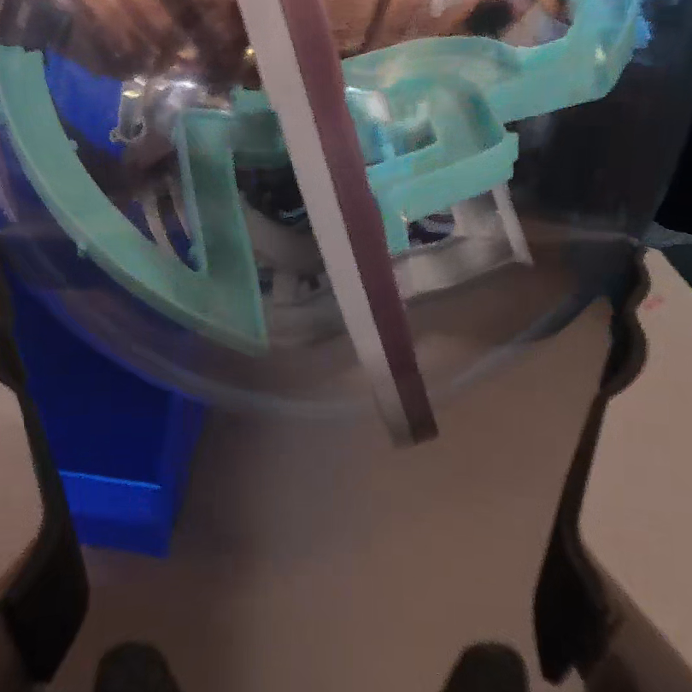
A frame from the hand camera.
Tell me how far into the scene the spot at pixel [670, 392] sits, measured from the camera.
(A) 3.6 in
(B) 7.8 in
(A) 3.6 in
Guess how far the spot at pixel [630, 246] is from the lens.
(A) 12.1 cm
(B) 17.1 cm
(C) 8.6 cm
(A) 12.1 cm
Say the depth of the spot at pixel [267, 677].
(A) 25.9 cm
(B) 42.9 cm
(A) 25.9 cm
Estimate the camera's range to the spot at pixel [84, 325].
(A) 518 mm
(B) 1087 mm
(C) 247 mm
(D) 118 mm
(D) 118 mm
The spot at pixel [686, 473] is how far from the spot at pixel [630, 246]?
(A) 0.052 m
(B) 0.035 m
(A) 0.052 m
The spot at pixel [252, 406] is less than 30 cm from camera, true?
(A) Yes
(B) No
(A) Yes
